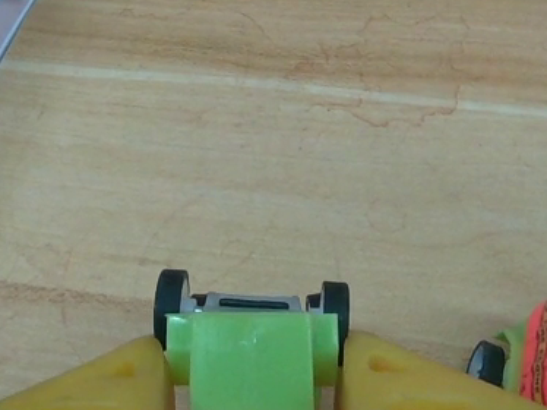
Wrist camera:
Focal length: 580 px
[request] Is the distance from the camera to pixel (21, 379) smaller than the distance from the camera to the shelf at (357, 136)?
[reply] yes
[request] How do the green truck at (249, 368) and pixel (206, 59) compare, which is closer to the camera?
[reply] green truck at (249, 368)
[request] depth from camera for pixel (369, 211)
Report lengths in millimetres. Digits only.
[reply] 147
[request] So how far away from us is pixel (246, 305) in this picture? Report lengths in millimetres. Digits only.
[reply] 90
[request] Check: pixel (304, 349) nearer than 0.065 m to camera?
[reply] no
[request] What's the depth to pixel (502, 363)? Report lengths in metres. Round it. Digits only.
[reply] 0.12
